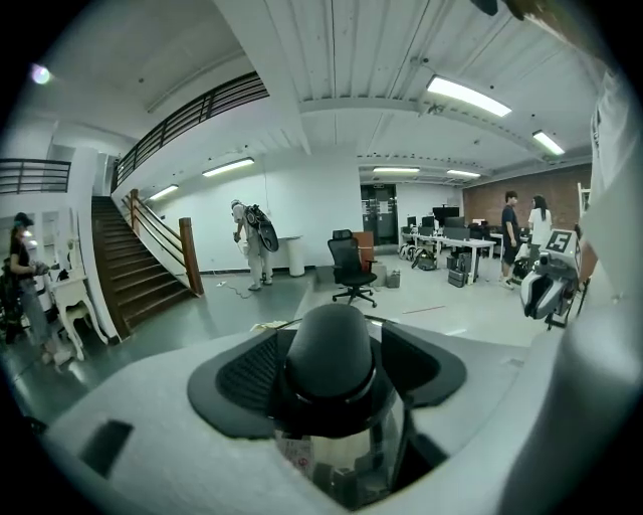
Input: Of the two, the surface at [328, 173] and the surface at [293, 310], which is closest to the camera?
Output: surface at [293, 310]
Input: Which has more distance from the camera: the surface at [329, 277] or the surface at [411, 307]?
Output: surface at [329, 277]
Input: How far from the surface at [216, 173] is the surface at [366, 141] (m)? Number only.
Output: 3.48
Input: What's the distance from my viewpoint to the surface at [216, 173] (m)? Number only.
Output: 2.91
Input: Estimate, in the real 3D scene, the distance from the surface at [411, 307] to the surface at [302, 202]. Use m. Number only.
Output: 2.70
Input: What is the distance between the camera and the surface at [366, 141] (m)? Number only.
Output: 2.63
